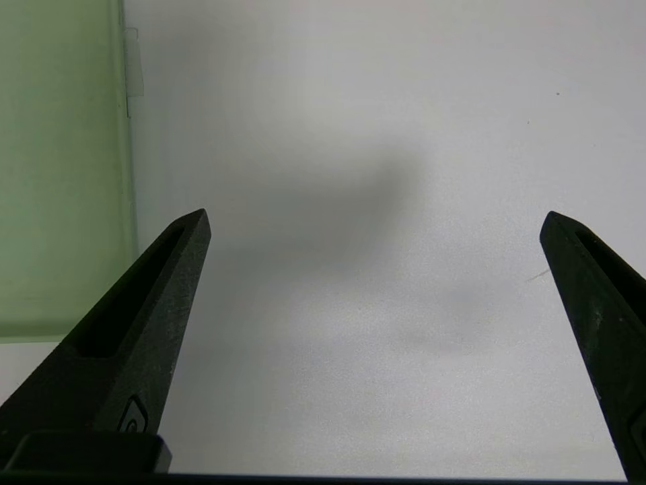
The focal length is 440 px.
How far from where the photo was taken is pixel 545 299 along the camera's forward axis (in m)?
0.214

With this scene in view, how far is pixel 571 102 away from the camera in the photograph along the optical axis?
0.210 m

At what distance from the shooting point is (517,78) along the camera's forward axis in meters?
0.209

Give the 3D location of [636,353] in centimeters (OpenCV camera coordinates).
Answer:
(5.6, 2.0, 7.5)

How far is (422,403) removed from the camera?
0.215 meters

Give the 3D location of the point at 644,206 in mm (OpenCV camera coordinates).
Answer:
(161, -18, 213)

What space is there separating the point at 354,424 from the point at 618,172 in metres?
0.182

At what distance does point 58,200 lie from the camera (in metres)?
0.206

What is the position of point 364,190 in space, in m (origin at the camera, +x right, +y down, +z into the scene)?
(0.020, -0.025, 0.210)

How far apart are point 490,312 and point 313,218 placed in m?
0.100

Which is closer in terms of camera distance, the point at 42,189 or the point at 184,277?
the point at 184,277

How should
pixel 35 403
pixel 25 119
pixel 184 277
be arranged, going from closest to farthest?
pixel 35 403, pixel 184 277, pixel 25 119

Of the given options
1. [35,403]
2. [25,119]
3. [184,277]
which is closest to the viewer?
[35,403]

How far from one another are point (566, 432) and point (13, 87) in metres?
0.316

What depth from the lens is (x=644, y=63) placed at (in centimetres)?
21.0

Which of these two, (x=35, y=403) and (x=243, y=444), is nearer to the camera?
(x=35, y=403)

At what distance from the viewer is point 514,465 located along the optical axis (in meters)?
0.218

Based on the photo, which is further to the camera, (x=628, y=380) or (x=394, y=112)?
(x=394, y=112)

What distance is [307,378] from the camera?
21.4cm

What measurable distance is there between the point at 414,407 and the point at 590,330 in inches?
5.52

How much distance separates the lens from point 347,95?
0.681ft

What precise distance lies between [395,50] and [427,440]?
0.192 meters

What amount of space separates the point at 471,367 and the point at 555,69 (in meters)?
0.152
